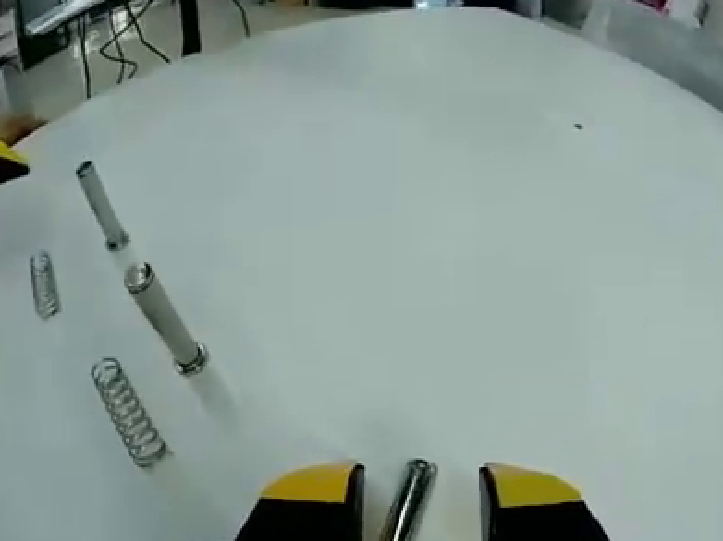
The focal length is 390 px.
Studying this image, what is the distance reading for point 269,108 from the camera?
377mm

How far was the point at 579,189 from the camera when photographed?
0.966ft

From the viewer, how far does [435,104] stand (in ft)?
1.275

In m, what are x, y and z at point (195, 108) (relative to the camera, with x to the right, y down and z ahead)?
(-0.188, -0.184, 0.386)

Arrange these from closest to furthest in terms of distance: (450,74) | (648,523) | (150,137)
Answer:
(648,523) → (150,137) → (450,74)

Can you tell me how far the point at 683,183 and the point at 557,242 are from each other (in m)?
0.281

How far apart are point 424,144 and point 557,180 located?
11.9 cm

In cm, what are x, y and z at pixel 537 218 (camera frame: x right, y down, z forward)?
(12.3, -3.9, 25.7)

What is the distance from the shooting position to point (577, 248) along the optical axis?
0.236 metres

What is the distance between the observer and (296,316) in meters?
0.188

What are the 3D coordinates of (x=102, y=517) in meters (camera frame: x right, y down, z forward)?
(-0.111, 0.095, 0.110)

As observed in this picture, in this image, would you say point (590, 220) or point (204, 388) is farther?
point (590, 220)

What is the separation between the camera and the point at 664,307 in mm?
199

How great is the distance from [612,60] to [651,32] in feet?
0.775

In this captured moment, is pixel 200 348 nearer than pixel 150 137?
Yes

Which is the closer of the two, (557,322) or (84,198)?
(557,322)

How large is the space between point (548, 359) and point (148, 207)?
27.5 centimetres

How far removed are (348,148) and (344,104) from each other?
0.330ft

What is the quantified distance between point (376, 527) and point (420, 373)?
70 millimetres

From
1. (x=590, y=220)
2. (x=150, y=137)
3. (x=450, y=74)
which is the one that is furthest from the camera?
(x=450, y=74)

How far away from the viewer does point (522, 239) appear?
0.782 ft

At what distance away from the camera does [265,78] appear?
44.1 cm

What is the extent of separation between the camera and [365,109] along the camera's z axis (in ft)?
1.227
